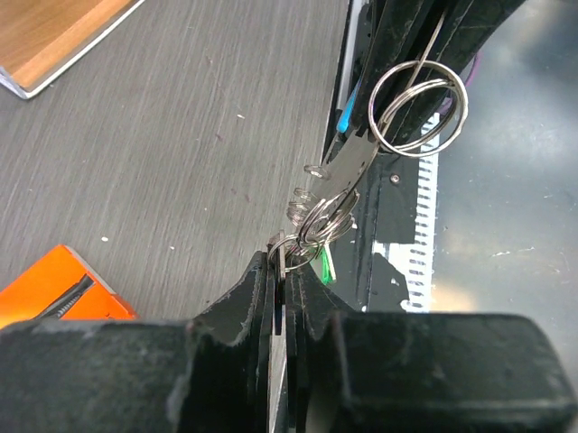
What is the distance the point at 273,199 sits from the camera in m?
0.37

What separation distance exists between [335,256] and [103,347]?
33.6cm

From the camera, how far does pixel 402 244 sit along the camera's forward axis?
0.38 meters

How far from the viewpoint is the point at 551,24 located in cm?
50.4

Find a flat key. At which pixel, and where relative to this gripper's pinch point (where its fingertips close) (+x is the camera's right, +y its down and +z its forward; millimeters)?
[282,260], offset (1, -4, -26)

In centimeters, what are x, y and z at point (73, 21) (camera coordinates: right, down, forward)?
(-22.5, -20.6, 36.5)

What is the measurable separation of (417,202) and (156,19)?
0.36 m

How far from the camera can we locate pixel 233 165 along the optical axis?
1.210ft

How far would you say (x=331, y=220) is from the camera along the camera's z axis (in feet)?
0.41

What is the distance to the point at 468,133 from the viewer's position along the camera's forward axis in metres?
0.43

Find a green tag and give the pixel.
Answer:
(325, 263)

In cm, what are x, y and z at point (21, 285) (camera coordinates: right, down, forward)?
(-22.0, 5.5, 28.7)

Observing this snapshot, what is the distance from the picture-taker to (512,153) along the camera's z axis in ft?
1.42

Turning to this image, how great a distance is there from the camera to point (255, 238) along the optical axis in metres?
0.35

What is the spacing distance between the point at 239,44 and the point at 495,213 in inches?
13.95

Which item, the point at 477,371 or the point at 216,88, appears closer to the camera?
the point at 477,371

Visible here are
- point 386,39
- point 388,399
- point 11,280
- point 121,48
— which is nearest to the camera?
point 388,399

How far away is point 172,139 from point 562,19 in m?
0.57

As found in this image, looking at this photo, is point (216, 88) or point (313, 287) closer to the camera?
point (313, 287)
